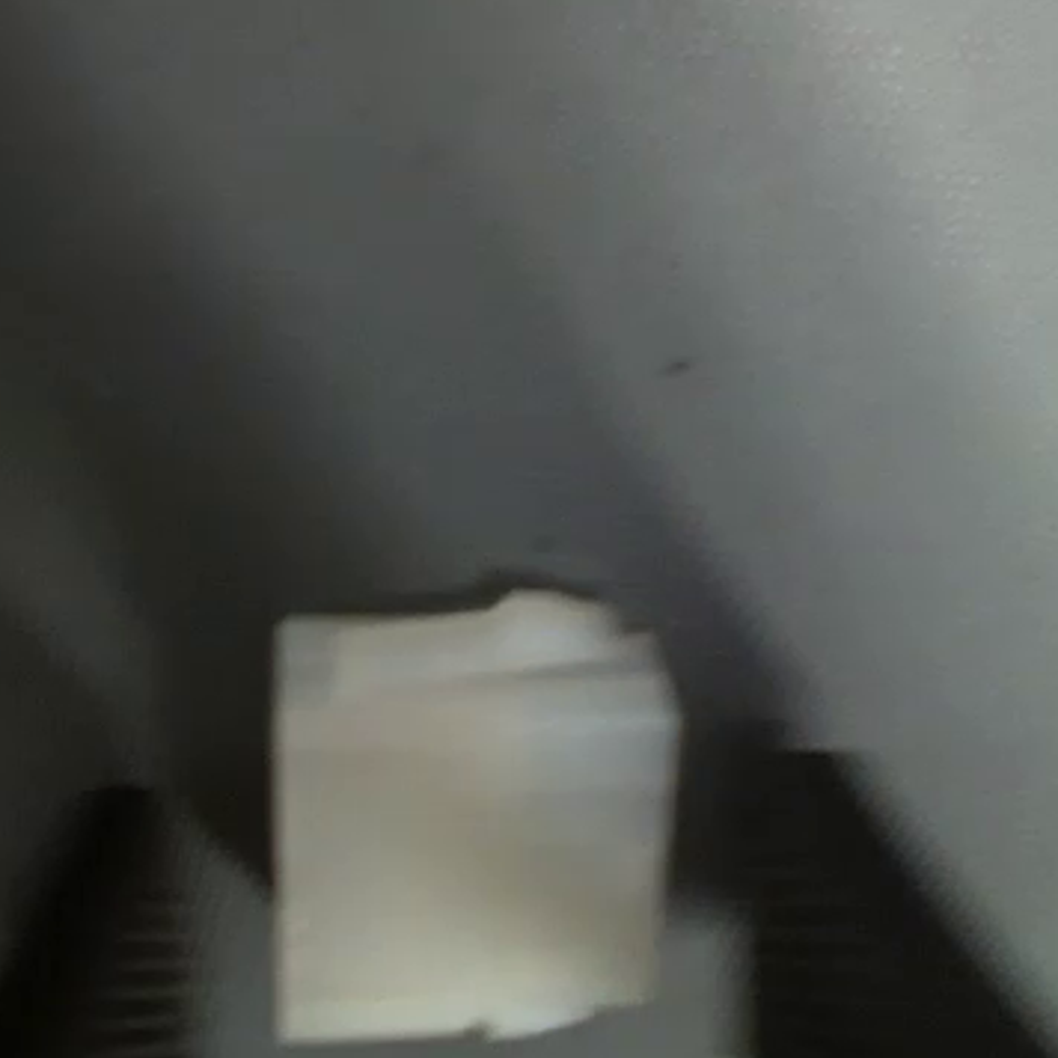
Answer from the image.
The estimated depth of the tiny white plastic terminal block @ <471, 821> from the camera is 11.0 centimetres.
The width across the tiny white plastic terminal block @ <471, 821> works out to 2.5 centimetres.
